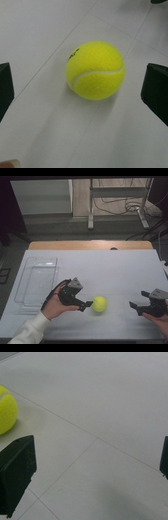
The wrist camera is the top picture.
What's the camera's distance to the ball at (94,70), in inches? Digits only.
5.8
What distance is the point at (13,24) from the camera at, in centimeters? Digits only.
22.1
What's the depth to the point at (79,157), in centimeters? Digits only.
16.6
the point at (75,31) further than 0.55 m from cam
No
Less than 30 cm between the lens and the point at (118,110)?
Yes
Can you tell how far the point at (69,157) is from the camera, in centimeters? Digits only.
16.4
